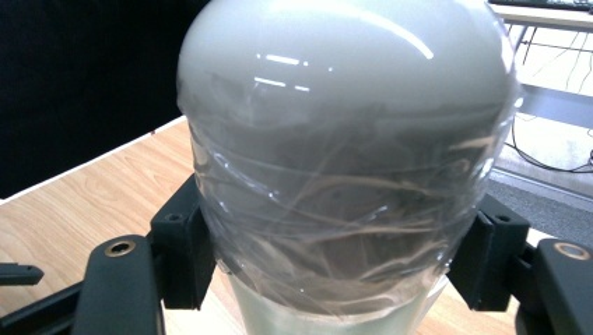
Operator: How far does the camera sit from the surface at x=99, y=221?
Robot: 35.9 cm
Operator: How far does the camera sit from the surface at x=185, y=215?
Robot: 7.3 cm
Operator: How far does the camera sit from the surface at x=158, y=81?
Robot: 128.7 cm
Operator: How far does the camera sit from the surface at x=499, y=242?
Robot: 7.0 cm
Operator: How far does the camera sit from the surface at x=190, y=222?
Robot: 7.2 cm
